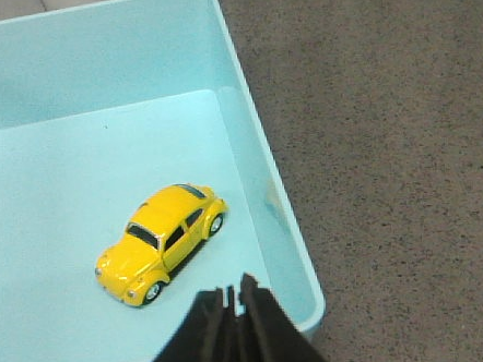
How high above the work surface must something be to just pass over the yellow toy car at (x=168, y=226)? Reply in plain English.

Its top is 4.4 centimetres up.

